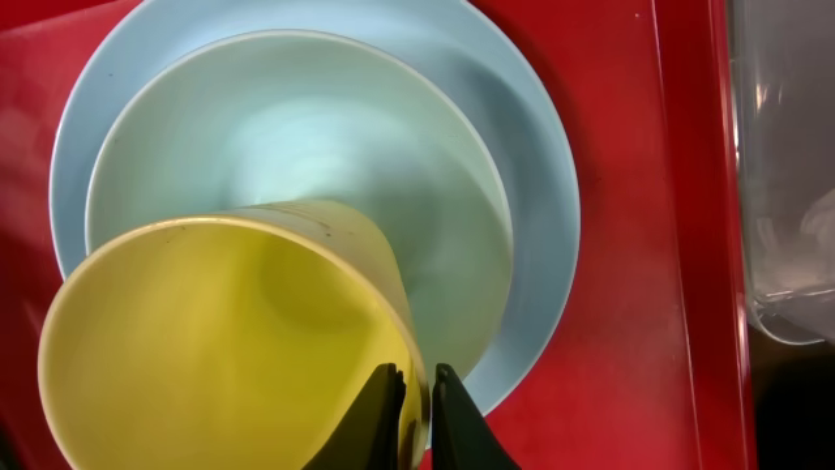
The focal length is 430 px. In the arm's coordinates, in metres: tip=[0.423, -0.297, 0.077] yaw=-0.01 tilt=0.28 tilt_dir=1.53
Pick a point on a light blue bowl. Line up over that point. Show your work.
Light blue bowl: at (326, 156)
Going straight down, the gripper lands at: (414, 288)
Offset right in the image ≈ -0.034 m
Offset up in the image ≈ 0.052 m
Image right, in the arm's axes = (cos(yaw), sin(yaw)) = (cos(-0.01), sin(-0.01)) = (1.000, -0.010)
Image up, in the arm's axes = (-sin(yaw), cos(yaw)) = (0.010, 1.000)
Move = offset right * image right + offset up * image up = -0.034 * (1.000, -0.010) + 0.052 * (0.010, 1.000) = (-0.033, 0.052) m
Target = tip + move = (0.423, -0.297) + (-0.033, 0.052) = (0.390, -0.245) m
Distance to move = sqrt((-0.033)^2 + 0.052^2) = 0.062 m
Already lined up (within 0.02 m)? 0.062 >= 0.02, so no
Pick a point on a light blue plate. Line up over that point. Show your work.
Light blue plate: at (535, 196)
Going straight down, the gripper lands at: (414, 288)
Offset right in the image ≈ 0.044 m
Offset up in the image ≈ 0.037 m
Image right, in the arm's axes = (cos(yaw), sin(yaw)) = (cos(-0.01), sin(-0.01)) = (1.000, -0.010)
Image up, in the arm's axes = (-sin(yaw), cos(yaw)) = (0.010, 1.000)
Move = offset right * image right + offset up * image up = 0.044 * (1.000, -0.010) + 0.037 * (0.010, 1.000) = (0.044, 0.037) m
Target = tip + move = (0.423, -0.297) + (0.044, 0.037) = (0.467, -0.260) m
Distance to move = sqrt(0.044^2 + 0.037^2) = 0.057 m
Already lined up (within 0.02 m)? 0.057 >= 0.02, so no
